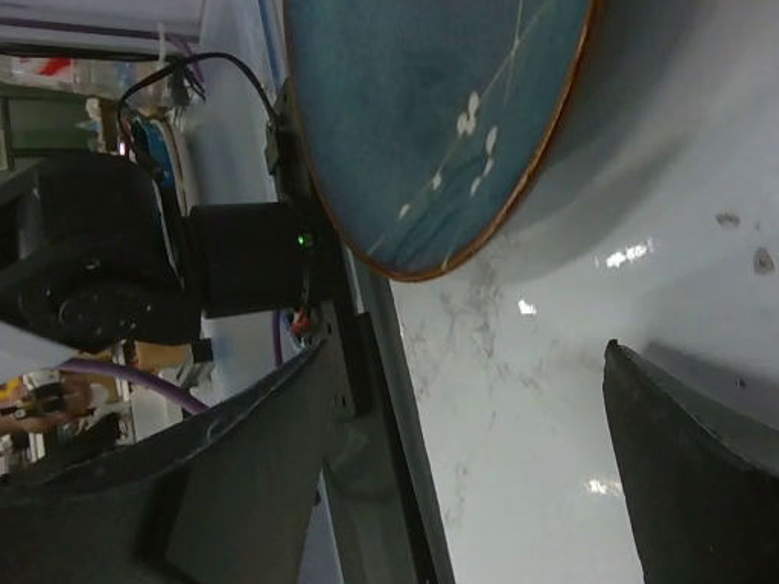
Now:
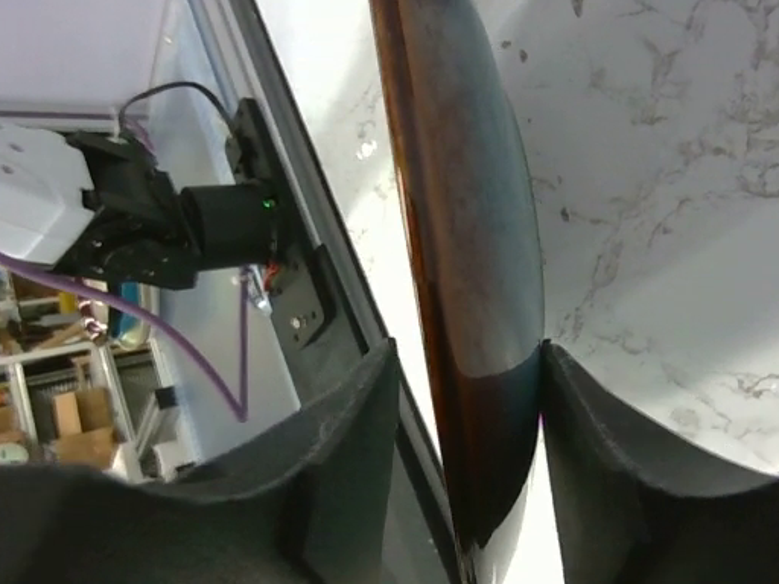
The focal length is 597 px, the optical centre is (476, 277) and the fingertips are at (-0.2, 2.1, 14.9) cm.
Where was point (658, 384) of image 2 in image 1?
out of view
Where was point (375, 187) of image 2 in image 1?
[442, 296]
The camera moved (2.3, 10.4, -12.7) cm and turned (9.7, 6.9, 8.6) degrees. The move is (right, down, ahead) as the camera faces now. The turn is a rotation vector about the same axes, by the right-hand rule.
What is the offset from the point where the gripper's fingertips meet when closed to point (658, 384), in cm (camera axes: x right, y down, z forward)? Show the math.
Same point in image 1: out of view, so can't triangulate
Depth by eye ~ 22.6 cm
Right of the camera = (x - centre x) * depth / focal length = (658 - 476) * 22.6 / 597 = 6.9 cm
Down from the camera = (y - centre y) * depth / focal length = (384 - 277) * 22.6 / 597 = 4.1 cm
Offset = (right, down, depth) - fingertips = (6.9, 4.1, 22.6) - (-0.2, 2.1, 14.9) = (7.1, 2.0, 7.7) cm
Between the fingers? no
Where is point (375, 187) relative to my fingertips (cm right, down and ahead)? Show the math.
Same point in image 1: (442, 296)
Lens distortion: small
With the camera's turn undone = (442, 296) rotated by (-9.7, -6.9, -8.6) degrees = (379, 410)
Shift in y = 410 - 187 = 223 px
Pixels from centre = 410 - 277 = 133 px
Depth = (focal length * move down - pixels from centre * move ahead) / shift = (597 * 10.4 - 133 * (-12.7)) / 223 = (6208.8 - (-1689.1)) / 223 = 7897.9 / 223 = 35.4 cm
Right of the camera = (x - centre x) * depth / focal length = (375 - 476) * 35.4 / 597 = -6.0 cm
Down from the camera = (y - centre y) * depth / focal length = (187 - 277) * 35.4 / 597 = -5.3 cm
Offset = (right, down, depth) - fingertips = (-6.0, -5.3, 35.4) - (-0.2, 2.1, 14.9) = (-5.8, -7.4, 20.5) cm
Between the fingers? no
